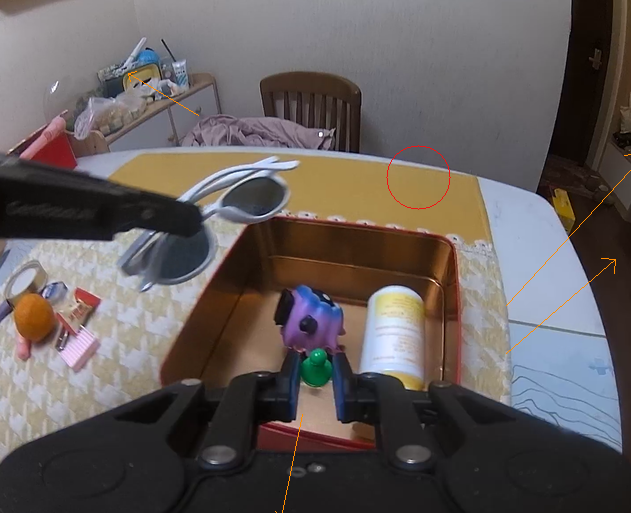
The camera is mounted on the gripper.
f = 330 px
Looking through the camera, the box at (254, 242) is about 30.4 cm away.
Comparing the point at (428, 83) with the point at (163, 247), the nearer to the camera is the point at (163, 247).
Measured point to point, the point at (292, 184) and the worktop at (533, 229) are 33.8 cm apart.
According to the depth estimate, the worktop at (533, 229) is 36.8 cm from the camera.
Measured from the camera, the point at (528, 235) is 35.9 cm away.
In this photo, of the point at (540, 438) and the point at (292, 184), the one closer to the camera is the point at (540, 438).
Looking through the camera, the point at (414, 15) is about 81.8 cm away.
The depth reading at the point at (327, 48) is 97.7 cm.
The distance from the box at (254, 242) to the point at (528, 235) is 33.5 cm.
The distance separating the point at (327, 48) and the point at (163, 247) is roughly 109.8 cm.
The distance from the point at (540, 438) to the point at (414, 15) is 115.6 cm.
